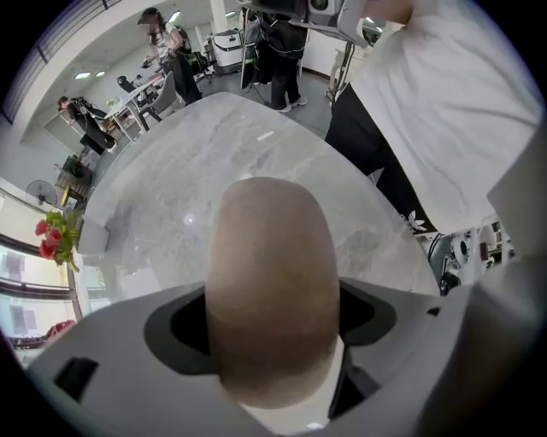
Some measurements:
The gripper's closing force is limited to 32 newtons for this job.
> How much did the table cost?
Can't tell from the photo.
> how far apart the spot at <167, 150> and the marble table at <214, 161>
144 mm.
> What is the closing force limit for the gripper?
The closing force limit is 32 newtons.
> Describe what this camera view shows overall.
A fisheye view looks across a grey marble-patterned table in a bright indoor room, with a rounded beige-brown object in the foreground between grey gripper parts. Several people stand around the room, including one in a white top close by on the right. Red flowers with green leaves are near the windows on the left.
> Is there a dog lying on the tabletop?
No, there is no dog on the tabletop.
